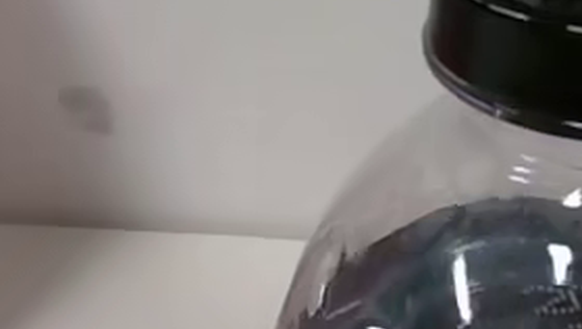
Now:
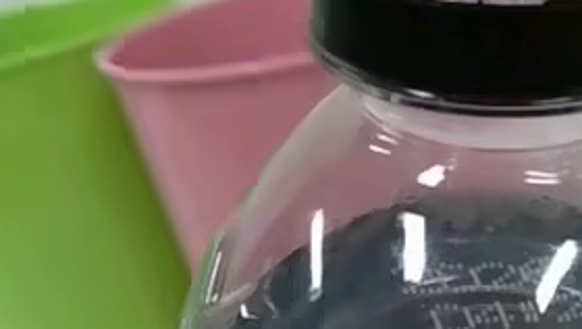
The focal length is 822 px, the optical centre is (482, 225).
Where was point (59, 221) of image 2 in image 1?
out of view
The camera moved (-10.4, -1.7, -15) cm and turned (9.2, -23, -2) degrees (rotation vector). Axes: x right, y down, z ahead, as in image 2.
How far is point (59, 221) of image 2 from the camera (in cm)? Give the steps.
In image 1: out of view, so can't triangulate
Depth ≈ 37.4 cm
